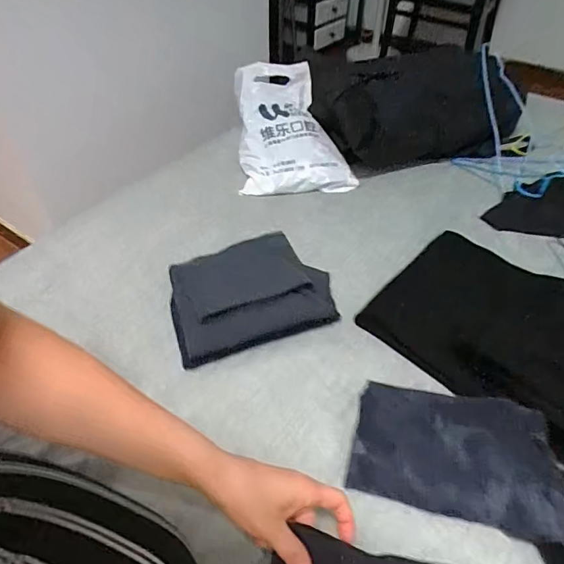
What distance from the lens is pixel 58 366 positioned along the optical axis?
0.36 meters

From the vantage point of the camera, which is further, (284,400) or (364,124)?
(364,124)

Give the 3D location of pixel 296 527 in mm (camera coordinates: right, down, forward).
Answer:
(13, 220, 404)

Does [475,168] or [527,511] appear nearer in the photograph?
[527,511]

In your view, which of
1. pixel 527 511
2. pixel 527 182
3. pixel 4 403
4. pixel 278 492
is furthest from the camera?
pixel 527 182

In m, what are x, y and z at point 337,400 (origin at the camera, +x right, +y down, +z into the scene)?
(0.069, 0.146, 0.557)

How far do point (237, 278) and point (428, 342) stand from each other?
0.27 metres

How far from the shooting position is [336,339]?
625 millimetres

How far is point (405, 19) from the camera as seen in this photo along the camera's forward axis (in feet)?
7.41

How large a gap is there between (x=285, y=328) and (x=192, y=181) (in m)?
0.46

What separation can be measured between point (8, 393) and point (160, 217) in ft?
1.73

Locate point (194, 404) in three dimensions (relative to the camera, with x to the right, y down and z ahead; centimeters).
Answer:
(-10.8, 15.1, 55.4)

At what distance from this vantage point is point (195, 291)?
0.61 meters

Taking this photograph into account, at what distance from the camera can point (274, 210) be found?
856 mm

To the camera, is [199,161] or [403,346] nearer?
[403,346]

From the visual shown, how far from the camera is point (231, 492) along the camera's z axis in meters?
0.38

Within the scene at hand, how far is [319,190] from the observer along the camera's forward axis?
88.7cm

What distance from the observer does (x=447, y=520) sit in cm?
46.5

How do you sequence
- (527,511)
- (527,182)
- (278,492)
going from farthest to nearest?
(527,182)
(527,511)
(278,492)

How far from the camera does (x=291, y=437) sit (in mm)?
532

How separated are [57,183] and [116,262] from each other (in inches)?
16.21

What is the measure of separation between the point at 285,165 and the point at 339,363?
1.448 feet
